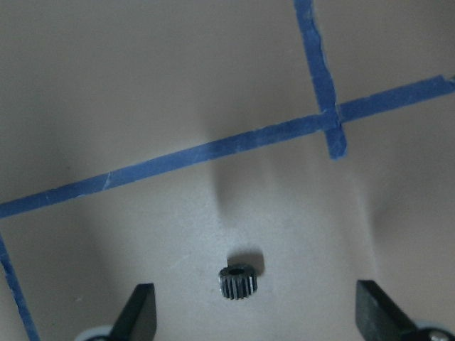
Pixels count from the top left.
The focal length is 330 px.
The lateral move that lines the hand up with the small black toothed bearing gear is seven millimetres to the left.
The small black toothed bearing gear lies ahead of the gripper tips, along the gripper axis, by twenty-seven millimetres.
